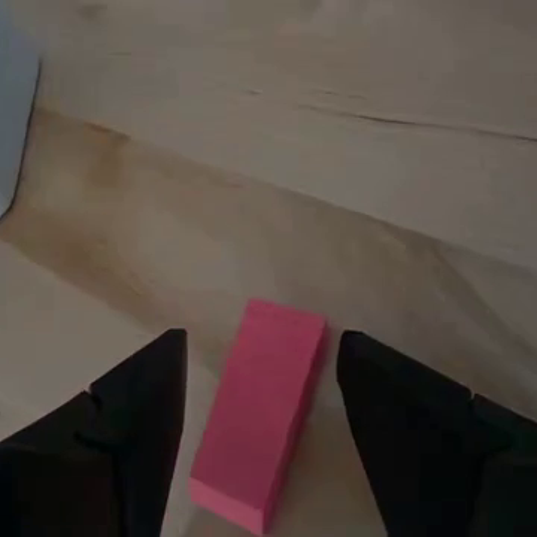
[request] What left/right and up/down correction puts the pink eraser dead ahead of the jaws? Say it as you would aloud.
[reply] Left: three millimetres and down: seven millimetres
[request] Could you estimate how far the pink eraser is from the camera? Say it as you would aloud.
[reply] One hundred three millimetres
